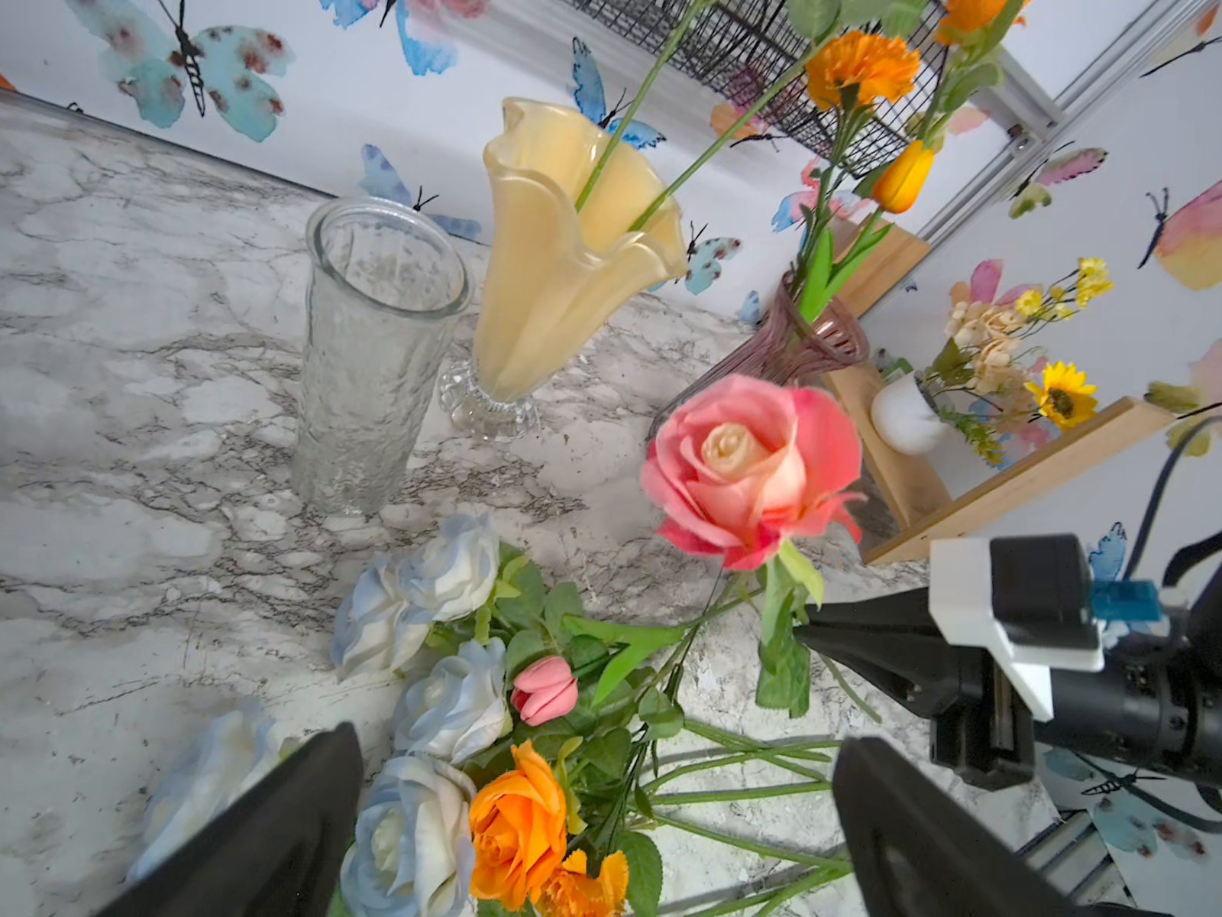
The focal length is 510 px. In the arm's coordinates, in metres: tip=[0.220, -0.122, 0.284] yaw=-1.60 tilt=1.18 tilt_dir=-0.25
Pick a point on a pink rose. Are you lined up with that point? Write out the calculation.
Pink rose: at (754, 453)
Spot straight below the gripper: (386, 838)
Error right in the picture ≈ 0.059 m
Error up in the picture ≈ 0.091 m
Picture right, in the arm's axes = (cos(yaw), sin(yaw)) = (cos(-1.60), sin(-1.60)) = (-0.029, -1.000)
Picture up, in the arm's axes = (-sin(yaw), cos(yaw)) = (1.000, -0.029)
Move = error right × picture right + error up × picture up = 0.059 × (-0.029, -1.000) + 0.091 × (1.000, -0.029) = (0.089, -0.062) m
Goal = tip + move = (0.220, -0.122) + (0.089, -0.062) = (0.309, -0.184) m
Distance to move = √(0.089² + (-0.062)²) = 0.108 m
Lined up (within 0.02 m)? 0.108 ≥ 0.02, so no
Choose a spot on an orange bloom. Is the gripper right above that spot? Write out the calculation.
Orange bloom: at (520, 807)
Spot straight below the gripper: (386, 838)
Error right in the picture ≈ 0.062 m
Error up in the picture ≈ 0.014 m
Picture right, in the arm's axes = (cos(yaw), sin(yaw)) = (cos(-1.60), sin(-1.60)) = (-0.029, -1.000)
Picture up, in the arm's axes = (-sin(yaw), cos(yaw)) = (1.000, -0.029)
Move = error right × picture right + error up × picture up = 0.062 × (-0.029, -1.000) + 0.014 × (1.000, -0.029) = (0.012, -0.062) m
Goal = tip + move = (0.220, -0.122) + (0.012, -0.062) = (0.232, -0.184) m
Distance to move = √(0.012² + (-0.062)²) = 0.063 m
Lined up (within 0.02 m)? 0.063 ≥ 0.02, so no
